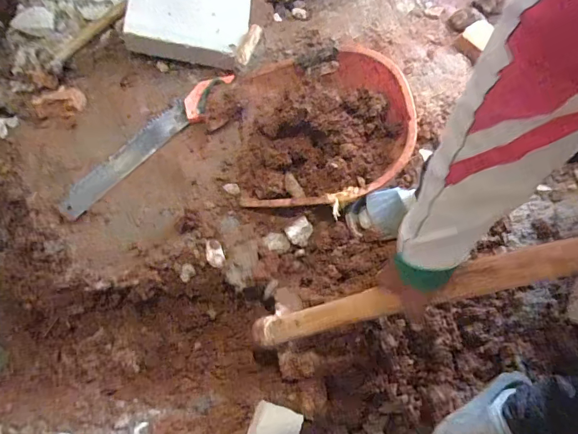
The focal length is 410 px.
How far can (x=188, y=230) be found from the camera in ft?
3.044

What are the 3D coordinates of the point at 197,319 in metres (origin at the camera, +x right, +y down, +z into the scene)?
(-0.213, 0.241, 0.951)

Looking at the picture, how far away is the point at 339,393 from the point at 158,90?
0.848m

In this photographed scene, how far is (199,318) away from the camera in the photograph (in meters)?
0.950

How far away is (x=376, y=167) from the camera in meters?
0.916

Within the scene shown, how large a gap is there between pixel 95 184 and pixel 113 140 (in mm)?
120

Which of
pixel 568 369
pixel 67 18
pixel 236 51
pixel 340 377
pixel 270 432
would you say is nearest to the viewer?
pixel 270 432

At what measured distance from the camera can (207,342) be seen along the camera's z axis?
95.2 cm

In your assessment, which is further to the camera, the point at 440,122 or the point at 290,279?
the point at 440,122

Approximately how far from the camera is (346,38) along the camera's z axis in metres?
1.195

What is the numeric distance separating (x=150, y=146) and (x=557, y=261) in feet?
2.876

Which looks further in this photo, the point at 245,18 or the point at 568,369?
the point at 245,18

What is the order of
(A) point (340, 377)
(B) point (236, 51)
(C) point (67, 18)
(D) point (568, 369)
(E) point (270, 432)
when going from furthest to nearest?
(C) point (67, 18)
(B) point (236, 51)
(D) point (568, 369)
(A) point (340, 377)
(E) point (270, 432)

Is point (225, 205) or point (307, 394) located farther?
point (225, 205)

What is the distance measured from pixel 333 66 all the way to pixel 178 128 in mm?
419

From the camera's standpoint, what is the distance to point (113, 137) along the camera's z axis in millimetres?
1000

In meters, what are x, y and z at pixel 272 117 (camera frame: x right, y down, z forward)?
(-0.041, -0.243, 0.994)

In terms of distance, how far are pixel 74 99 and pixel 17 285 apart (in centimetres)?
46.3

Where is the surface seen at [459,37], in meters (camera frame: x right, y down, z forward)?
(0.516, -0.543, 1.229)

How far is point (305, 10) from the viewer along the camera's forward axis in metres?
1.243

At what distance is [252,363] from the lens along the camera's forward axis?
90.0cm

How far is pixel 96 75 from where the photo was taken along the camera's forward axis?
1.087 meters

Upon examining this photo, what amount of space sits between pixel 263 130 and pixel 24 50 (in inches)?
31.10
